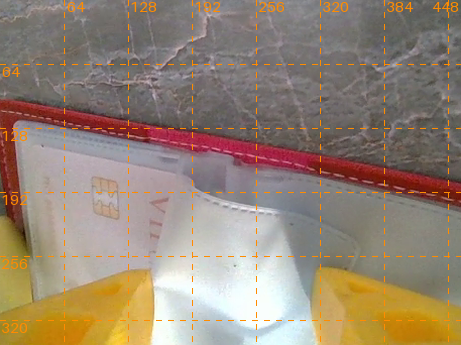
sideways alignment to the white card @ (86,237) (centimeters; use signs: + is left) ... +4
